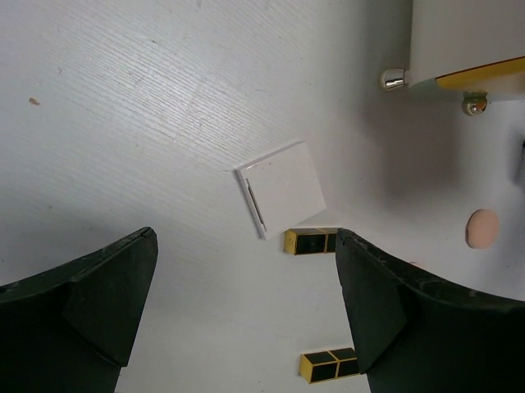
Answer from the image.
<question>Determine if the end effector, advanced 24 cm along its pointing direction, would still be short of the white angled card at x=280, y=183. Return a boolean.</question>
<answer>False</answer>
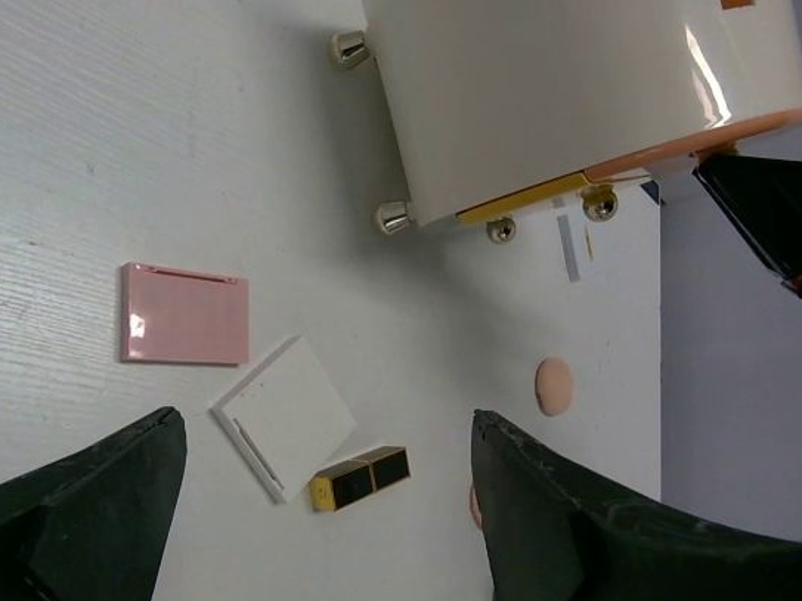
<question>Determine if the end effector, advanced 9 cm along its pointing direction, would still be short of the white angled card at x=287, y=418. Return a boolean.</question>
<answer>True</answer>
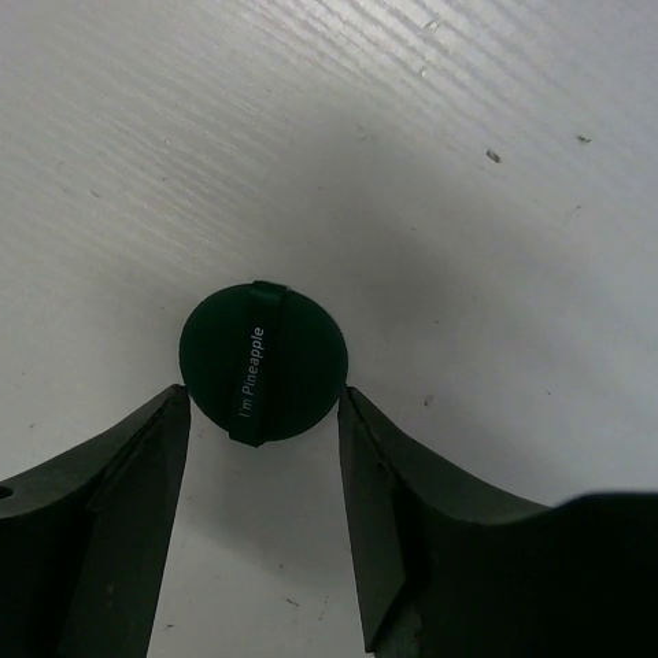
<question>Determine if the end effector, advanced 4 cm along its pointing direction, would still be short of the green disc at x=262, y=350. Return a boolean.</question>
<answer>False</answer>
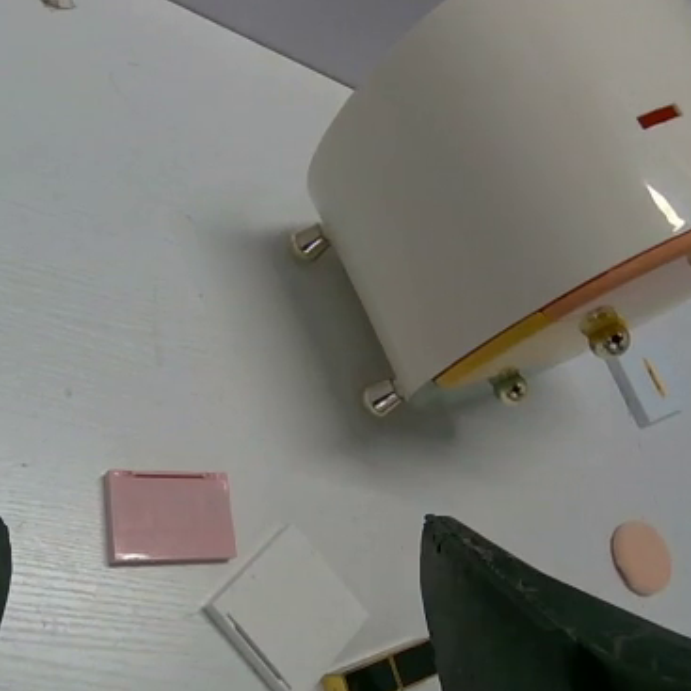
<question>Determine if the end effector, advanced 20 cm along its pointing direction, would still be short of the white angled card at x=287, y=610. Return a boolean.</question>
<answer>False</answer>
